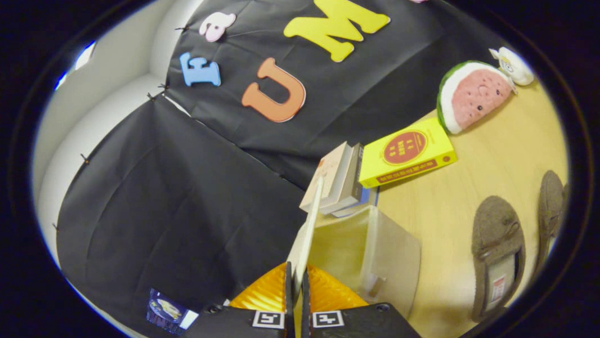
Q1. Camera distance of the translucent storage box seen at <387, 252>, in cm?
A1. Somewhere near 17.6 cm.

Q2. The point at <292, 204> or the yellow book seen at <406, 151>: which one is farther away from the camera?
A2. The point at <292, 204> lies farther out.

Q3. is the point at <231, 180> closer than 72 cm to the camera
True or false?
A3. False

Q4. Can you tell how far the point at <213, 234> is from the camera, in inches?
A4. Close to 34.7 in.

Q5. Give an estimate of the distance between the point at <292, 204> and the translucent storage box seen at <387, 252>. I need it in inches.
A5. About 37.6 in.

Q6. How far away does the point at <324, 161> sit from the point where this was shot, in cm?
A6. Roughly 75.4 cm.

